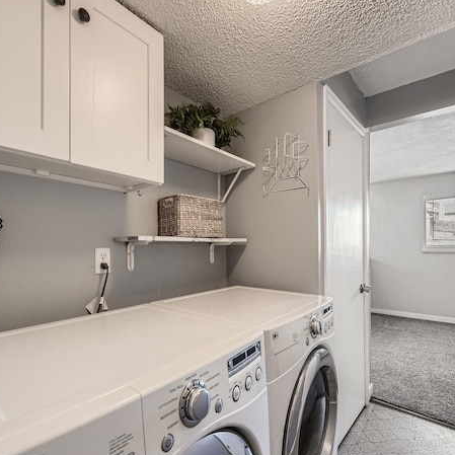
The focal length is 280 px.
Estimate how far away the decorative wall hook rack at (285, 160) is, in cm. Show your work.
Opposite edges: (287, 132), (287, 191)
Physical size ≈ 36.0 cm
Size in the image = 191 − 132 = 59 px
Depth = focal length × physical size ÷ size in the image = 280 × 36.0 ÷ 59 = 170.8 cm
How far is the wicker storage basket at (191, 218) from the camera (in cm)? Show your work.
Opposite edges: (157, 215), (224, 215)
Physical size ≈ 36.4 cm
Size in the image = 224 − 157 = 67 px
Depth = focal length × physical size ÷ size in the image = 280 × 36.4 ÷ 67 = 152.1 cm
